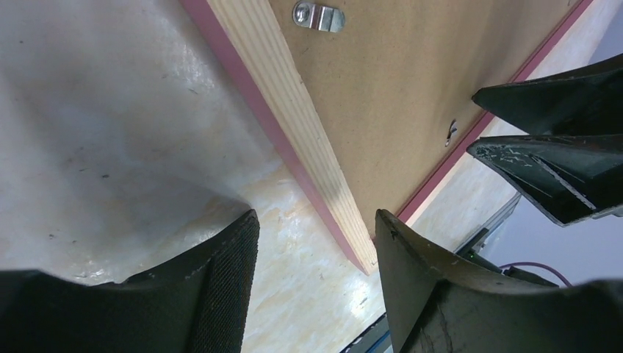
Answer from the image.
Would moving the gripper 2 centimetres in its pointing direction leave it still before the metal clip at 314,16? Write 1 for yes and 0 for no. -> 1
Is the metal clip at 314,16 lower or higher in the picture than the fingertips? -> higher
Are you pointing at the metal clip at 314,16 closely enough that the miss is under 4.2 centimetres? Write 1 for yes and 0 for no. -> 0
